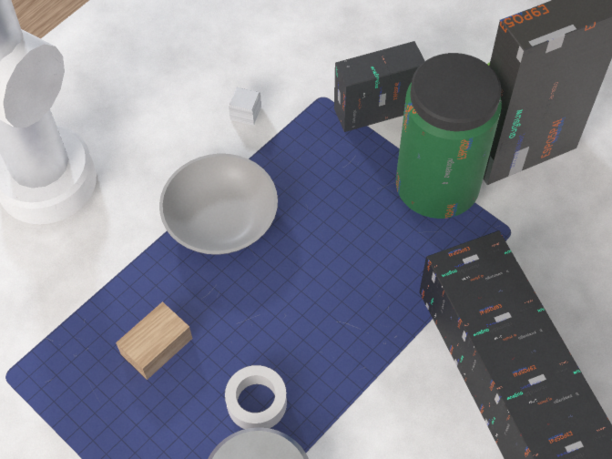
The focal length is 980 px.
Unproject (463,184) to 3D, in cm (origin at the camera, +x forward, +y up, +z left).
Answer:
(84.1, 3.8, -13.4)

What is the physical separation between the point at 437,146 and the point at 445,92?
44 millimetres

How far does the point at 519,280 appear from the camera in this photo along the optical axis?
78.5 cm

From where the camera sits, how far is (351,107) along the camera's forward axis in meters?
0.91

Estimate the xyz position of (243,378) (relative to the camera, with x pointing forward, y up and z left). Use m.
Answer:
(0.795, -0.121, 0.051)

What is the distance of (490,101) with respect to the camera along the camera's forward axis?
775mm

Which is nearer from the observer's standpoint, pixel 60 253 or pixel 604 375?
pixel 604 375

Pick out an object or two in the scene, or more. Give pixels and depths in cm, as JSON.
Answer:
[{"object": "jar", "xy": [447, 134], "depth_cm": 78.0}, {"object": "box", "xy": [374, 85], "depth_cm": 89.3}, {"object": "cube", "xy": [245, 106], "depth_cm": 92.9}]

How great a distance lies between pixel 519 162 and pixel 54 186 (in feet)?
1.38

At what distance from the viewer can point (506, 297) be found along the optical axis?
0.78 meters

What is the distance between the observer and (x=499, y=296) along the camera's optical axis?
2.552 feet

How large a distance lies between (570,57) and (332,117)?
0.25 metres

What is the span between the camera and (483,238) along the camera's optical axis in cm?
80.5

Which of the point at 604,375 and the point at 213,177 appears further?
the point at 213,177

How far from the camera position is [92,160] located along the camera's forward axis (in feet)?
2.97

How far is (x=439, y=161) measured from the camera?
81.0 cm

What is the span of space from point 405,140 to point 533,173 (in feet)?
0.51
